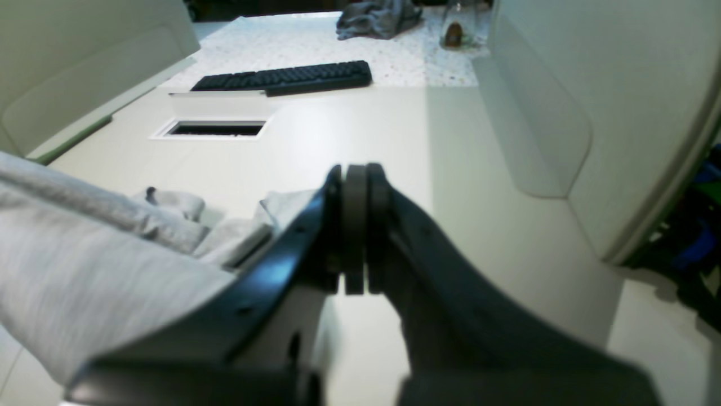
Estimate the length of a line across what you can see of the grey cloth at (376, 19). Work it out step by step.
Physical span ~ 25.7 cm
Opposite edges: (338, 20), (419, 19)
Apparent span = sqrt((419 - 338)**2 + (20 - 19)**2) = 81 px
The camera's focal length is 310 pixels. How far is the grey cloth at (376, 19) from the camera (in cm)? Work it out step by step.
Depth = focal length * physical span / apparent span = 310 * 25.7 / 81 = 98.4 cm
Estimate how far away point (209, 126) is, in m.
0.63
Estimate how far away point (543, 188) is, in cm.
41.5
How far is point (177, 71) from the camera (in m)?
0.87
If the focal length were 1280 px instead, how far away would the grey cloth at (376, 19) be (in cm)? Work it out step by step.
Depth = focal length * physical span / apparent span = 1280 * 25.7 / 81 = 406.1 cm
